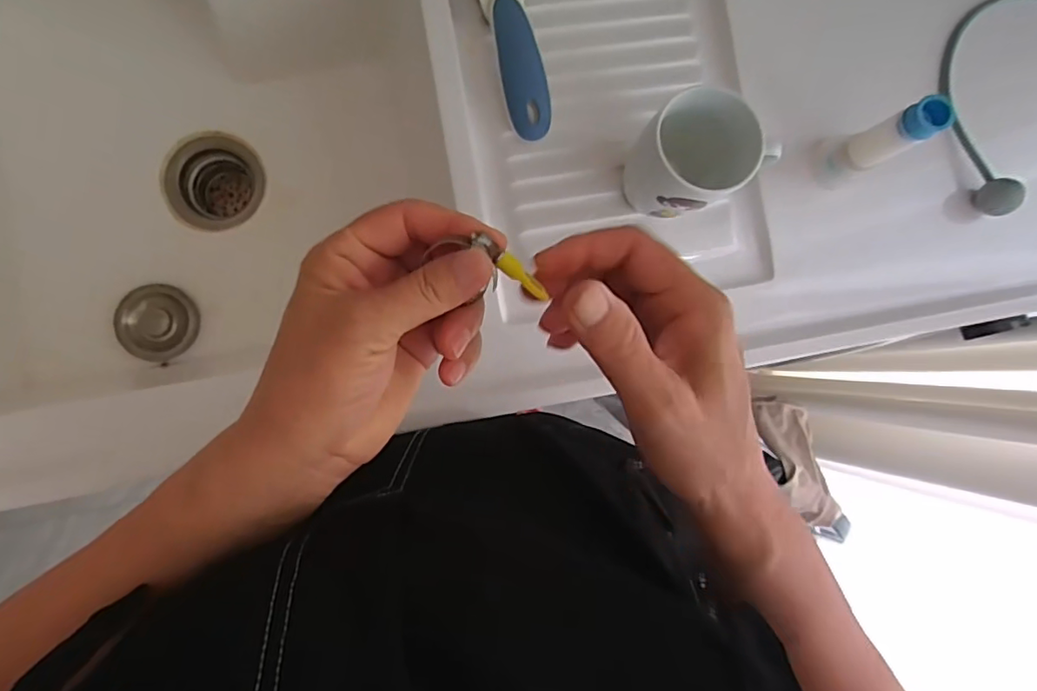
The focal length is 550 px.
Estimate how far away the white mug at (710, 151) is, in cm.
43.0
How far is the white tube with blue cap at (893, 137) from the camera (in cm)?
43.4
